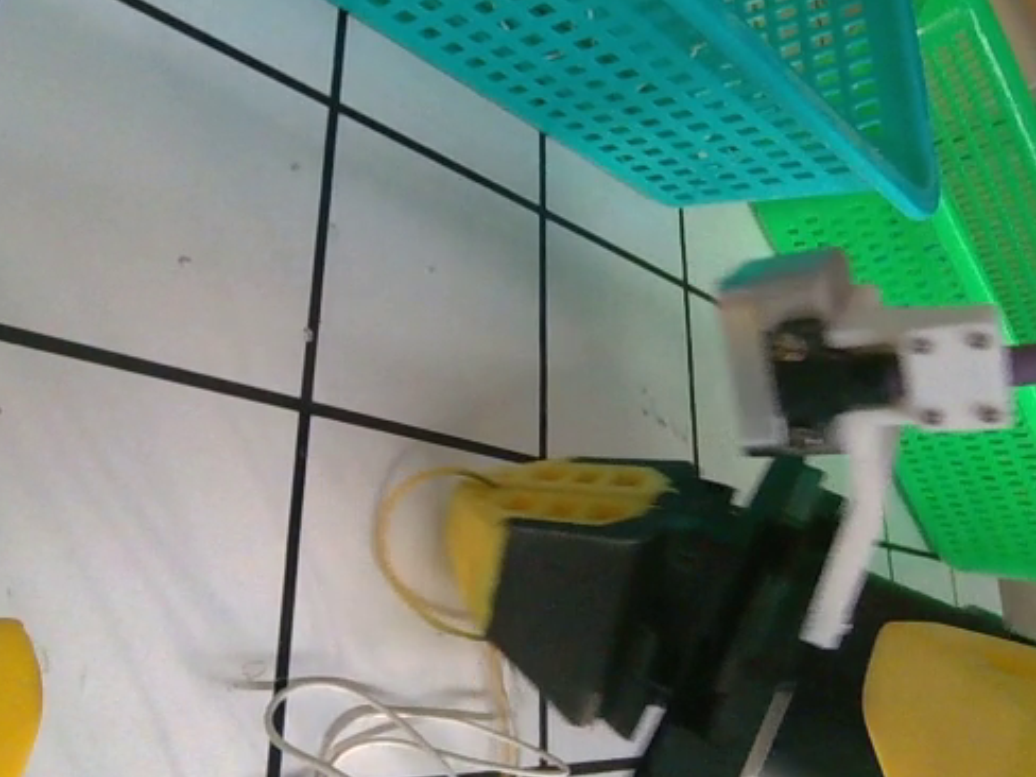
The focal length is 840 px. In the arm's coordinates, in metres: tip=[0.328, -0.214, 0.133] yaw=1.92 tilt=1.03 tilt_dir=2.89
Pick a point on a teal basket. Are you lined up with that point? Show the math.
Teal basket: at (684, 7)
Going straight down, the gripper lands at: (50, 648)
Gap right in the image ≈ 0.098 m
Gap up in the image ≈ 0.158 m
Image right, in the arm's axes = (cos(yaw), sin(yaw)) = (cos(1.92), sin(1.92)) = (-0.342, 0.940)
Image up, in the arm's axes = (-sin(yaw), cos(yaw)) = (-0.940, -0.342)
Move = gap right * image right + gap up * image up = 0.098 * (-0.342, 0.940) + 0.158 * (-0.940, -0.342) = (-0.182, 0.038) m
Goal = tip + move = (0.328, -0.214) + (-0.182, 0.038) = (0.146, -0.176) m
Distance to move = sqrt((-0.182)^2 + 0.038^2) = 0.186 m
Lined up (within 0.02 m)? 0.186 >= 0.02, so no
